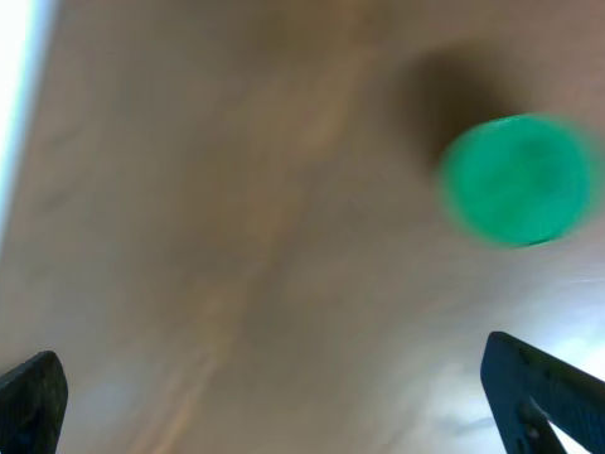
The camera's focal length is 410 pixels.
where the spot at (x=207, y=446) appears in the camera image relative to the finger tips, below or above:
below
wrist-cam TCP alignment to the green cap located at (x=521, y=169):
123 mm to the right, 15 mm up
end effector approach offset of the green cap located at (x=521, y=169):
118 mm
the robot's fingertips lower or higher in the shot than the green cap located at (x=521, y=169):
lower
